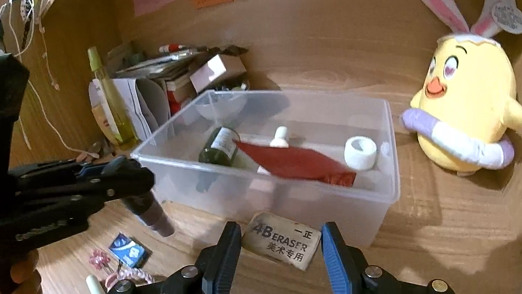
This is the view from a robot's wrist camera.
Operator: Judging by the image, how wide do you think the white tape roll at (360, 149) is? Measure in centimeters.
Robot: 3.7 centimeters
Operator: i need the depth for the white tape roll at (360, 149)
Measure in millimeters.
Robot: 269 millimeters
